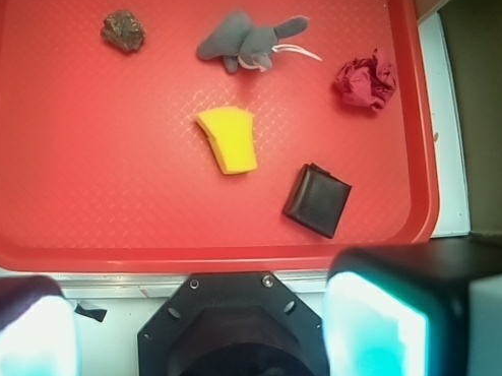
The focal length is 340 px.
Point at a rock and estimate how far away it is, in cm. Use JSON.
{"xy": [122, 30], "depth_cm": 28.4}
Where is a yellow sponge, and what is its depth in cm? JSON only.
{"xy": [231, 138], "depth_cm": 26.0}
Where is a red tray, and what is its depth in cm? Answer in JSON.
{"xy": [98, 208], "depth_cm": 28.3}
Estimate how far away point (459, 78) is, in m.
0.297
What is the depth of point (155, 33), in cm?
29.9
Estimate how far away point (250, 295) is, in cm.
25.4
